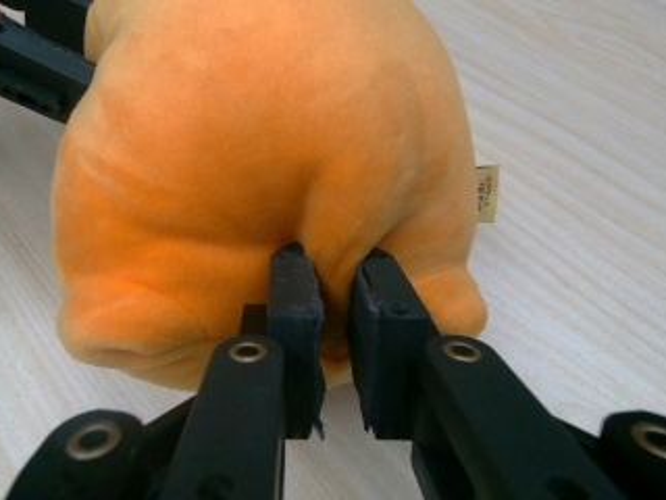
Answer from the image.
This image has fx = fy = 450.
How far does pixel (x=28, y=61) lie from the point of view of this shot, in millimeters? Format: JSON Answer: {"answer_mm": 129}
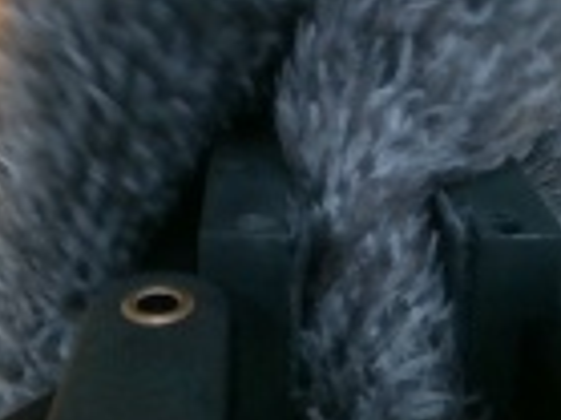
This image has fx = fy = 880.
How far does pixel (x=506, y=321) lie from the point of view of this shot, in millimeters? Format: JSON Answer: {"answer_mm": 78}
